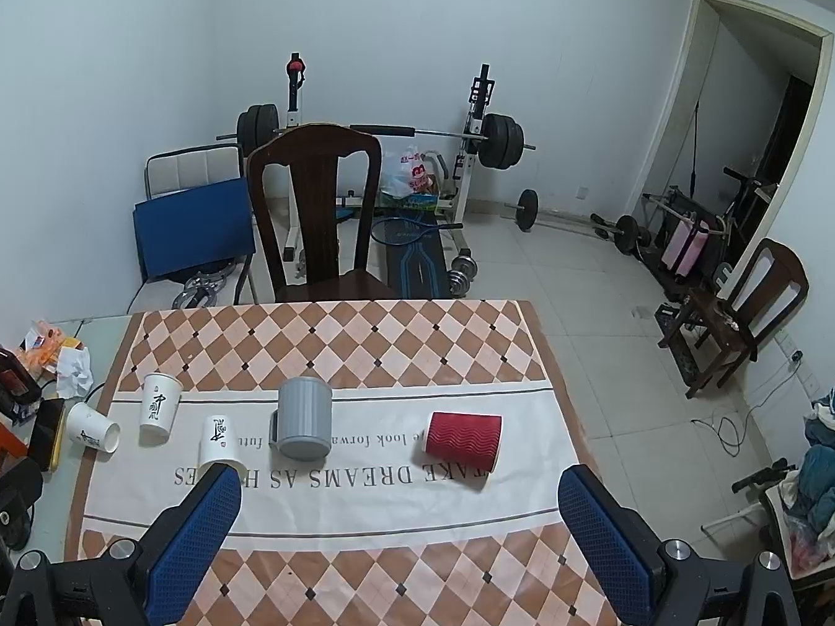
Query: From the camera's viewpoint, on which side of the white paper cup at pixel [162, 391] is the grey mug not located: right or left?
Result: left
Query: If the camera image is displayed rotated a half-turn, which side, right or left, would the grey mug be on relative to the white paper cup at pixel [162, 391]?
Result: left
